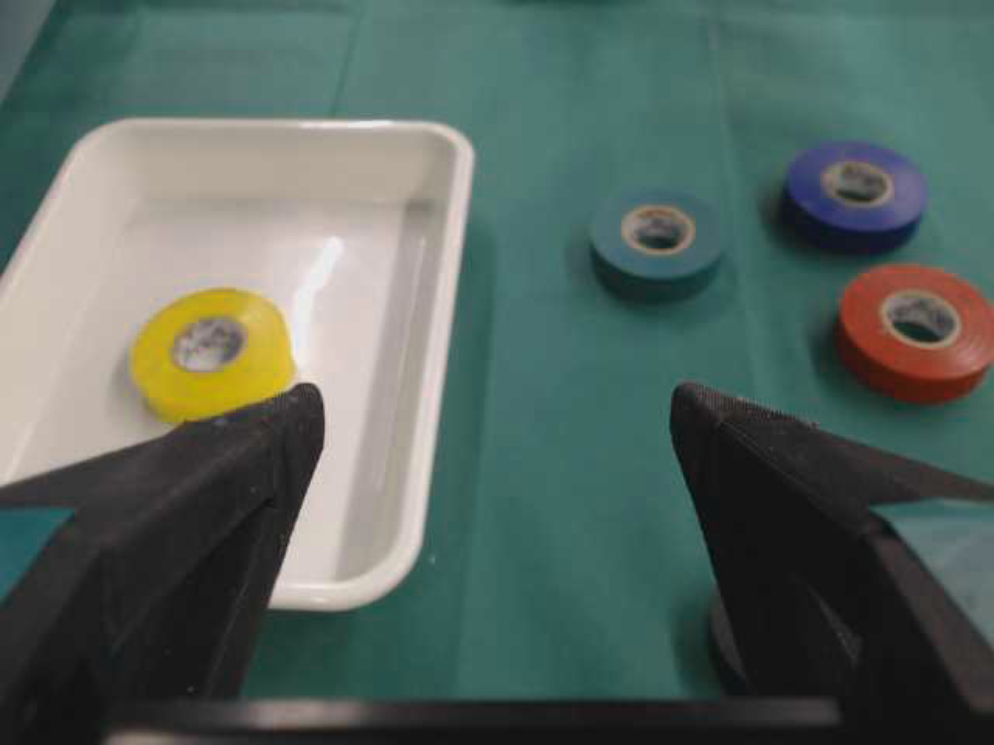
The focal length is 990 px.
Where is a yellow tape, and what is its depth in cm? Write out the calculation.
Location: (212, 356)
Edges: (133, 378), (284, 328)
Apparent size = sqrt((284 - 133)^2 + (378 - 328)^2) = 159 px
True size ≈ 7.5 cm
Depth = focal length * true size / apparent size = 990 * 7.5 / 159 = 46.7 cm
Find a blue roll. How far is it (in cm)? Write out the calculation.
Location: (854, 194)
Edges: (786, 181), (921, 214)
Apparent size = sqrt((921 - 786)^2 + (214 - 181)^2) = 139 px
True size ≈ 7.3 cm
Depth = focal length * true size / apparent size = 990 * 7.3 / 139 = 52.0 cm
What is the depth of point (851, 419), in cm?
46.5
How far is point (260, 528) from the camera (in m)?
0.140
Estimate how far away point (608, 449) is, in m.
0.460
